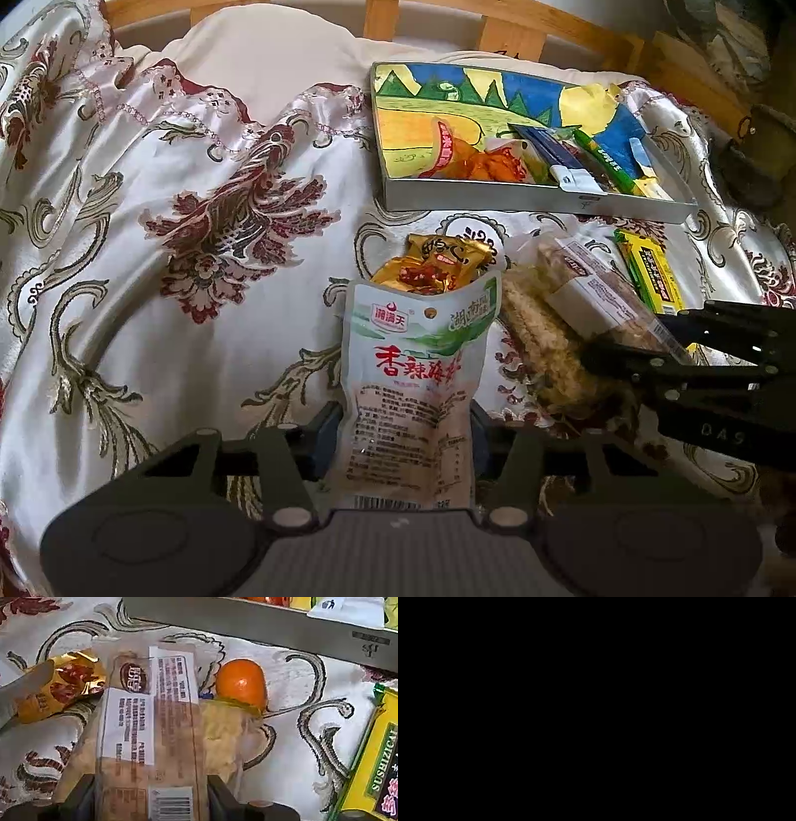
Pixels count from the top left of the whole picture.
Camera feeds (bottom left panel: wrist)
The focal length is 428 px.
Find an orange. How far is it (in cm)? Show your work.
Location: (240, 683)
Endpoints: (217, 674), (266, 690)
Apparent span = sqrt((266 - 217)^2 + (690 - 674)^2) = 52 px
Real span ≈ 2.8 cm
Distance from the camera = focal length * real span / apparent span = 428 * 2.8 / 52 = 23.0 cm
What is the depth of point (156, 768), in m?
0.131
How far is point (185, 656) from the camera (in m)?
0.171
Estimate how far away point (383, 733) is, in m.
0.175
